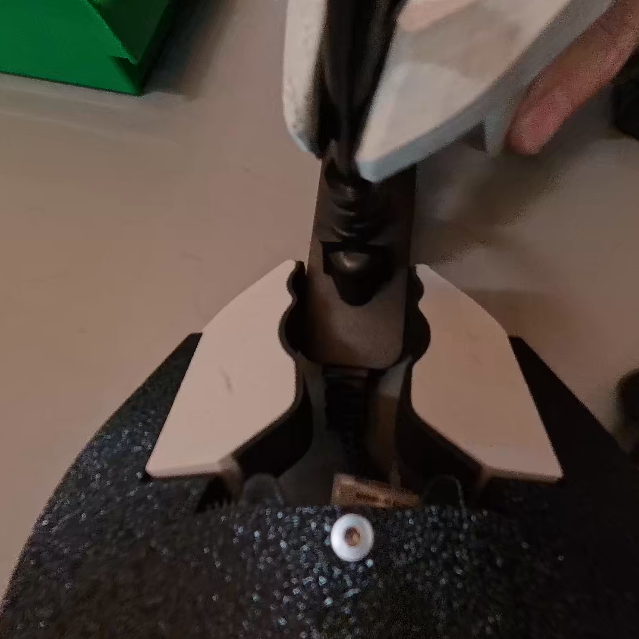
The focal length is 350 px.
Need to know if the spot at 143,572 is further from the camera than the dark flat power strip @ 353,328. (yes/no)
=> no
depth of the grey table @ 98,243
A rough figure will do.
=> 172mm
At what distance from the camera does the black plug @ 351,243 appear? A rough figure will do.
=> 98mm
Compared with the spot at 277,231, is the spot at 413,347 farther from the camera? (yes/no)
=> no
